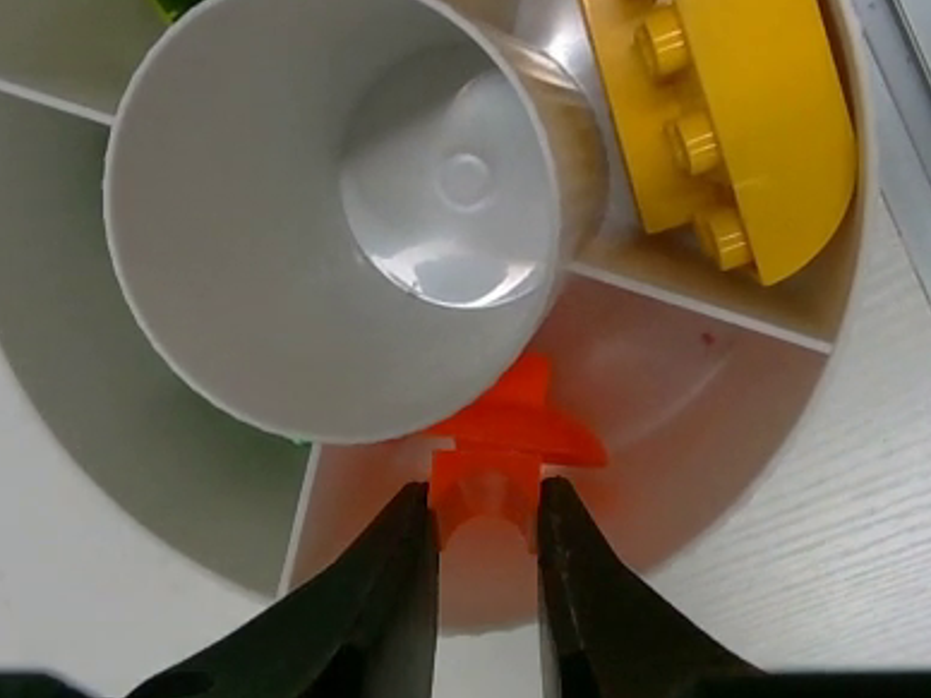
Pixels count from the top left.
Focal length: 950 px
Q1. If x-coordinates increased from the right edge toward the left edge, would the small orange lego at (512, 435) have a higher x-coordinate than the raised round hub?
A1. No

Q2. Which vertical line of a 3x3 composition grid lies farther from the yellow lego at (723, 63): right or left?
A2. Left

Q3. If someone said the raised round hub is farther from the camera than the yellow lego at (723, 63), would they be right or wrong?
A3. Right

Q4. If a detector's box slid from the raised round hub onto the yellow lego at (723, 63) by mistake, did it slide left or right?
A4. Right

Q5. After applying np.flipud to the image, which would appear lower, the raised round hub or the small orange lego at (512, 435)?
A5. The raised round hub

